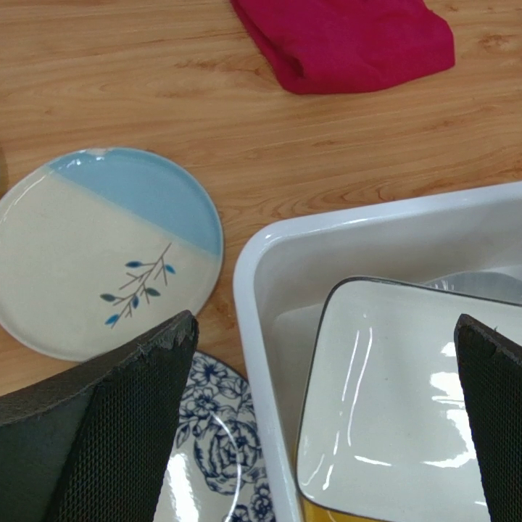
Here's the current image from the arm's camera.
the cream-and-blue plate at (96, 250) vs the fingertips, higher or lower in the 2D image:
higher
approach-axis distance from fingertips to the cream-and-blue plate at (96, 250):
0.203 metres
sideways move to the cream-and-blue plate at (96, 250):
left by 0.212 metres
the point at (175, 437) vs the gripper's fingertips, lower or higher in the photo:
lower
